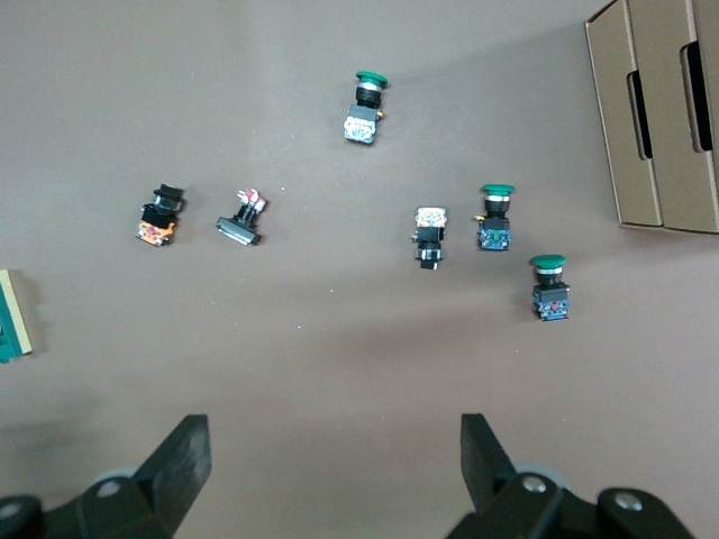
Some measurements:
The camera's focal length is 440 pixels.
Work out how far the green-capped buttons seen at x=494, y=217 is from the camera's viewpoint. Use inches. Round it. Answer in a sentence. The green-capped buttons seen at x=494, y=217 sits 21 in from the camera.
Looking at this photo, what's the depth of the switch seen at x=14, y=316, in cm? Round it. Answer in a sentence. The camera is separated from the switch seen at x=14, y=316 by 59 cm.
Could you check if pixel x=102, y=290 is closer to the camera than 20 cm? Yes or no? No.
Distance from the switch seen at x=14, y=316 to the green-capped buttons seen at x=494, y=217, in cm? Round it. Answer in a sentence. The green-capped buttons seen at x=494, y=217 and the switch seen at x=14, y=316 sit about 66 cm from each other.
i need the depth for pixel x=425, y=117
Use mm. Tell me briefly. From the lens, pixel x=425, y=117 is about 529 mm away.
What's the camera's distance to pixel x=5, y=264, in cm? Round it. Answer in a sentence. Relative to the camera, pixel x=5, y=264 sits at a depth of 59 cm.
